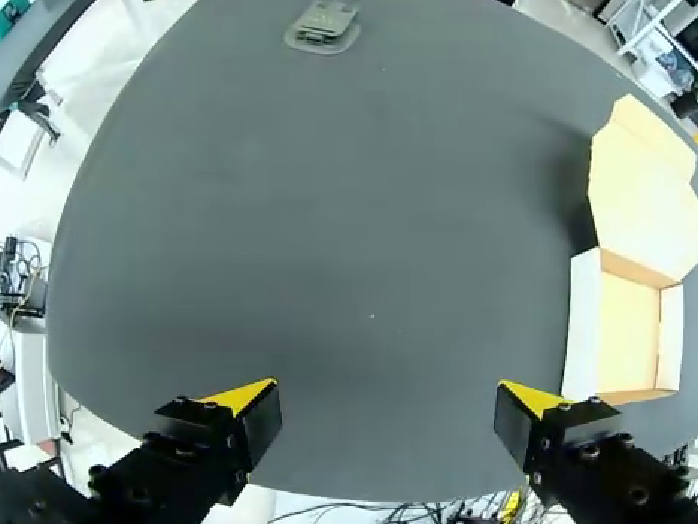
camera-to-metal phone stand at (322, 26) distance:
0.280m
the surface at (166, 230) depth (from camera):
0.243m
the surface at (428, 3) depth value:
0.331m
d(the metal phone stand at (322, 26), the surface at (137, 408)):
0.423m
